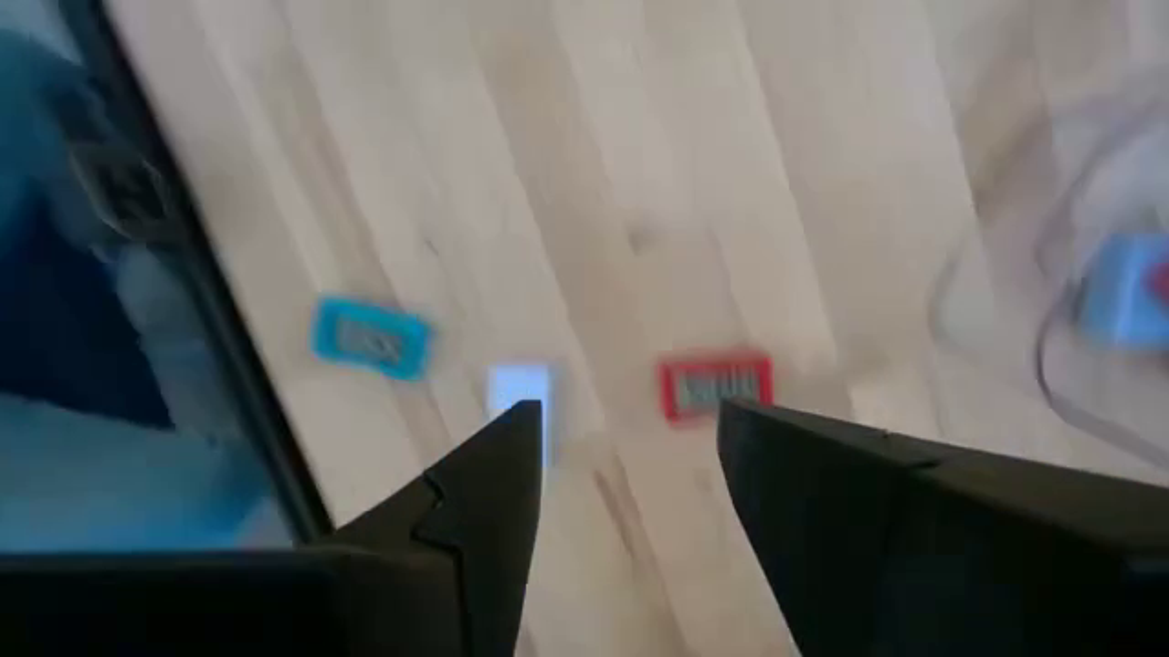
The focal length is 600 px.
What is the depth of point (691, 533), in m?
0.369
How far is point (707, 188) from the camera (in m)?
0.332
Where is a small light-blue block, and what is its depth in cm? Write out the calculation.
Location: (1122, 311)
Endpoints: (1124, 234), (1124, 345)
Span in the image = 345 - 234 = 111 px
True span ≈ 6.0 cm
Distance = focal length * true span / span in the image = 600 * 6.0 / 111 = 32.4 cm
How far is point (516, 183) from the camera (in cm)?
33.7
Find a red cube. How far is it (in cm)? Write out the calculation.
Location: (704, 380)
Endpoints: (660, 391), (772, 377)
Span in the image = sqrt((772 - 660)^2 + (391 - 377)^2) = 113 px
True span ≈ 6.4 cm
Distance = focal length * true span / span in the image = 600 * 6.4 / 113 = 34.0 cm
